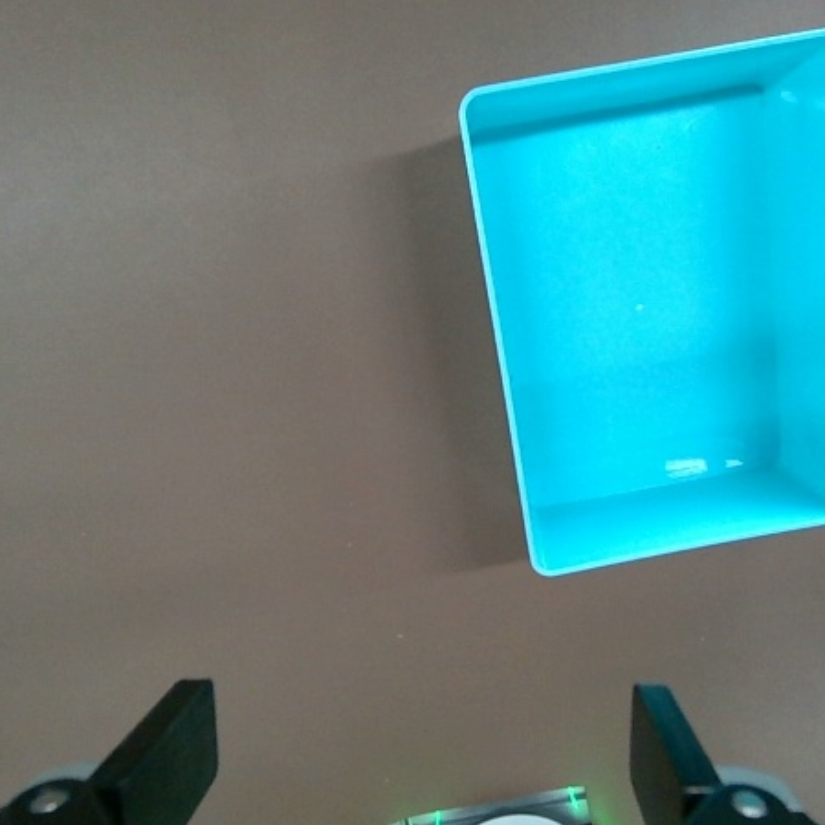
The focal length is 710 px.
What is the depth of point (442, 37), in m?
0.495
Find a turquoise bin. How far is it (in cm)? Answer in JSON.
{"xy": [666, 200], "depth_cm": 53.3}
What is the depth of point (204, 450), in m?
0.561
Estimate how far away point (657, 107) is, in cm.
51.5
